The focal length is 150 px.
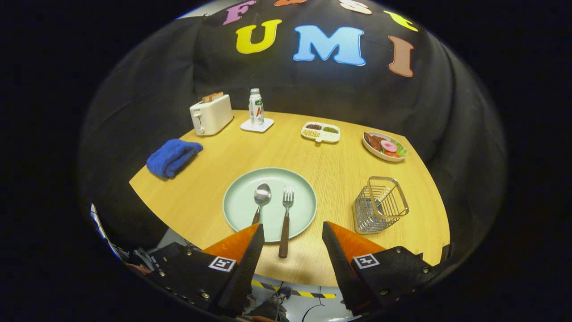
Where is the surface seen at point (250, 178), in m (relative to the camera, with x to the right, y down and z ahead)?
(-0.095, 0.033, 0.347)

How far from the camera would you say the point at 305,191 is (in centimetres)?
32.9

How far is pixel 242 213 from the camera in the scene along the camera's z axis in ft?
0.92

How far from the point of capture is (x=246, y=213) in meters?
0.28

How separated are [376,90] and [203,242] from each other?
0.88 m

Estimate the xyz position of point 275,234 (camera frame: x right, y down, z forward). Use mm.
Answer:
(-26, 146, 250)

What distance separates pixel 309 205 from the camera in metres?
0.30

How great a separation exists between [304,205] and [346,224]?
4.08 inches

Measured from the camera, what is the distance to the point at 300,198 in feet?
1.04

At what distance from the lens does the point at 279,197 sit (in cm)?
32.1

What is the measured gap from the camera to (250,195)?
0.32 meters

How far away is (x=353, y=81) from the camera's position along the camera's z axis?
0.52 metres

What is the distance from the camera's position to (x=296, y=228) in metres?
0.26

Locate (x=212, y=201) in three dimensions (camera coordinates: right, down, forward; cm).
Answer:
(-18.5, 9.7, 31.0)
